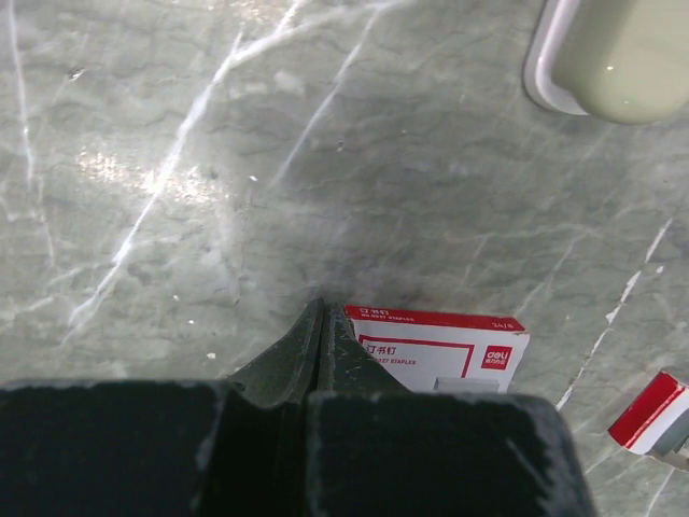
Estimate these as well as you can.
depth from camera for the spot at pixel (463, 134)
Approximately 134 millimetres.
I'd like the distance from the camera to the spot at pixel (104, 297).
Approximately 143 millimetres.
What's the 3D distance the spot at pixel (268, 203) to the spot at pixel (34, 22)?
Approximately 77 millimetres.
